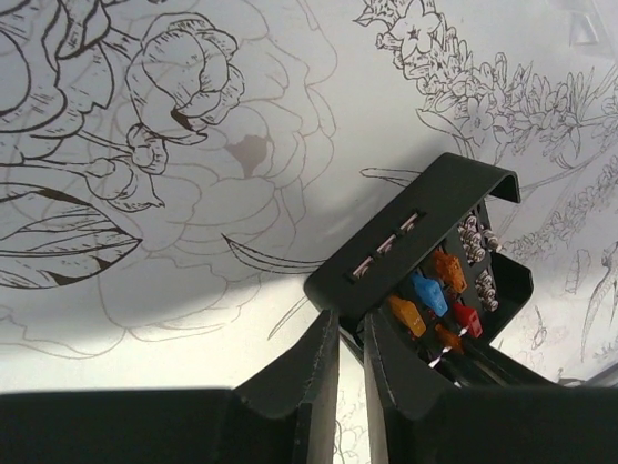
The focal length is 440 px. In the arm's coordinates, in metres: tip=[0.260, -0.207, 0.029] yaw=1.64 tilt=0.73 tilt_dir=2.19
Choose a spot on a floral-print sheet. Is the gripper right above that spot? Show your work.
Floral-print sheet: pixel (198, 147)
Spot straight below the gripper: (308, 296)
Offset right in the picture: about -0.029 m
Offset up in the picture: about 0.059 m
Picture right, in the arm's axes = (cos(yaw), sin(yaw)) = (cos(1.64), sin(1.64)) = (-0.069, 0.998)
Picture up, in the arm's axes = (-sin(yaw), cos(yaw)) = (-0.998, -0.069)
Move = offset right * picture right + offset up * picture up = -0.029 * (-0.069, 0.998) + 0.059 * (-0.998, -0.069) = (-0.057, -0.033) m
Target = tip + move = (0.260, -0.207) + (-0.057, -0.033) = (0.203, -0.240) m
Distance to move = sqrt((-0.057)^2 + (-0.033)^2) = 0.066 m
Lined up (within 0.02 m)? 0.066 >= 0.02, so no
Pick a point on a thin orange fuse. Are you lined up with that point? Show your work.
Thin orange fuse: pixel (405, 311)
Spot straight below the gripper: (308, 296)
Offset right in the picture: about 0.028 m
Offset up in the picture: about -0.006 m
Picture right, in the arm's axes = (cos(yaw), sin(yaw)) = (cos(1.64), sin(1.64)) = (-0.069, 0.998)
Picture up, in the arm's axes = (-sin(yaw), cos(yaw)) = (-0.998, -0.069)
Move = offset right * picture right + offset up * picture up = 0.028 * (-0.069, 0.998) + (-0.006) * (-0.998, -0.069) = (0.004, 0.028) m
Target = tip + move = (0.260, -0.207) + (0.004, 0.028) = (0.264, -0.179) m
Distance to move = sqrt(0.004^2 + 0.028^2) = 0.028 m
Lined up (within 0.02 m)? 0.028 >= 0.02, so no
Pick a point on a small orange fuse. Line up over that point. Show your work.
Small orange fuse: pixel (449, 339)
Spot straight below the gripper: (308, 296)
Offset right in the picture: about 0.054 m
Offset up in the picture: about -0.031 m
Picture right, in the arm's axes = (cos(yaw), sin(yaw)) = (cos(1.64), sin(1.64)) = (-0.069, 0.998)
Picture up, in the arm's axes = (-sin(yaw), cos(yaw)) = (-0.998, -0.069)
Move = offset right * picture right + offset up * picture up = 0.054 * (-0.069, 0.998) + (-0.031) * (-0.998, -0.069) = (0.027, 0.056) m
Target = tip + move = (0.260, -0.207) + (0.027, 0.056) = (0.287, -0.151) m
Distance to move = sqrt(0.027^2 + 0.056^2) = 0.062 m
Lined up already (within 0.02 m)? 0.062 >= 0.02, so no
